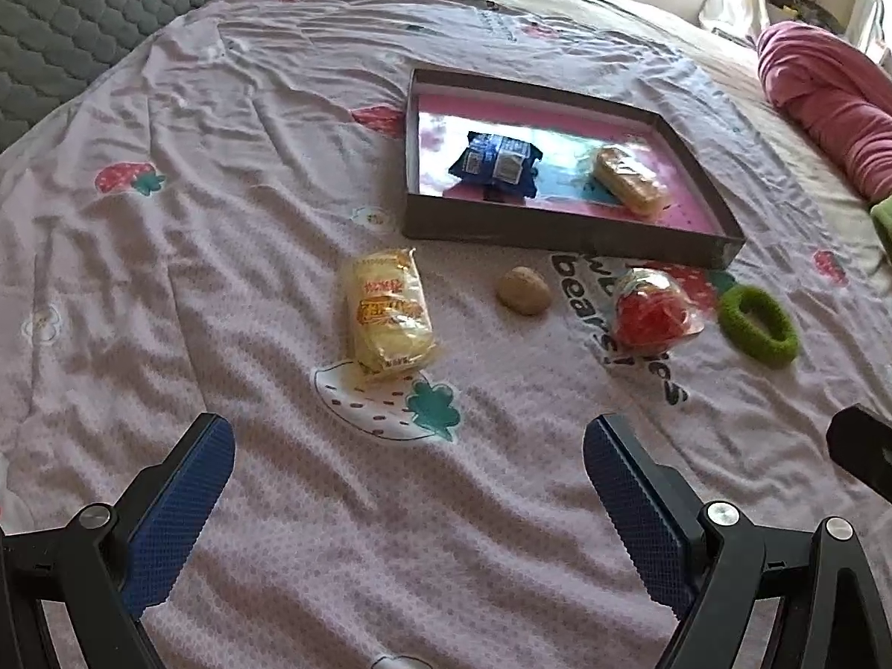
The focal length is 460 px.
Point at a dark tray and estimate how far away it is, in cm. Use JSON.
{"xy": [559, 232], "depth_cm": 33.3}
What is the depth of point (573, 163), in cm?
42.0
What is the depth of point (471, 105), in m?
0.471
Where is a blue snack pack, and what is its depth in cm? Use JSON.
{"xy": [495, 163], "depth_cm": 36.0}
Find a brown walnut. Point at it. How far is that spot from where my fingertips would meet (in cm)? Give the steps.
Where the fingertips would meet: pixel (412, 410), depth ~ 13.1 cm
Brown walnut: pixel (523, 290), depth ~ 29.1 cm
Ahead = object depth - fingertip depth = 29.1 - 13.1 = 16.0 cm
Right of the fingertips ~ 7.1 cm
Down from the fingertips ~ -3.4 cm
Distance = sqrt(ahead**2 + right**2 + down**2) = sqrt(16.0**2 + 7.1**2 + (-3.4)**2) = 17.8 cm
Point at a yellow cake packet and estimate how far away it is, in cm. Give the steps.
Location: (387, 313)
Opposite edges: (349, 320), (427, 305)
Span in the image = sqrt((427 - 349)**2 + (320 - 305)**2) = 79 px
True span ~ 4.4 cm
Depth = focal length * true span / span in the image = 460 * 4.4 / 79 = 25.6 cm
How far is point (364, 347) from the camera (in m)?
0.239
